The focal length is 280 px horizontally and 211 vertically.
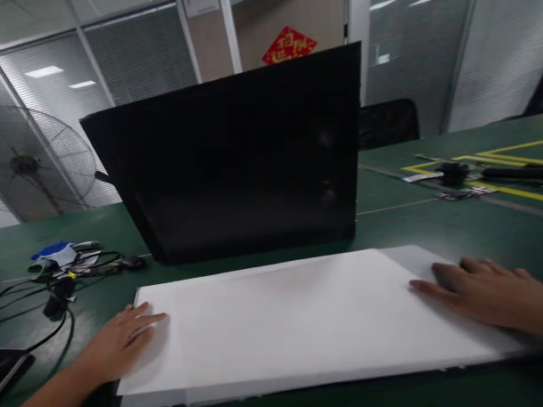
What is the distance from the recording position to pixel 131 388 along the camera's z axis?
273 mm

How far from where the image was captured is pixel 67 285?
1.652ft

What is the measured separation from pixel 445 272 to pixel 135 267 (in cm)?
55.2

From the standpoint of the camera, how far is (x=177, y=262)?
57.9cm

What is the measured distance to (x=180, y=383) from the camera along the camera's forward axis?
0.931 feet

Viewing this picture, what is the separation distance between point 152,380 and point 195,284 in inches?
8.60

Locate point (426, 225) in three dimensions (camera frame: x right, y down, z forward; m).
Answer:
(0.295, 0.067, 0.703)

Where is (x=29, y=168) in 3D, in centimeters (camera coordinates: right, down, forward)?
(-144.7, -32.1, 138.7)

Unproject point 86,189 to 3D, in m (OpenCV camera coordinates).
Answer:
(-2.141, -0.259, 2.866)

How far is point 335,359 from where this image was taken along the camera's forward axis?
1.080 ft

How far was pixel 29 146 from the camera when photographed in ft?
4.340

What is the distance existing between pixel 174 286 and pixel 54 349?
0.245m

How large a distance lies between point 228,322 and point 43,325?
0.357 metres

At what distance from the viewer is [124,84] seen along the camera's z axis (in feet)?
8.565

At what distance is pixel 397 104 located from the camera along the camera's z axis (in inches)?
78.31

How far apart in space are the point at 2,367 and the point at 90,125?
53.5 centimetres

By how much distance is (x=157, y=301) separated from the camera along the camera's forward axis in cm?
44.4
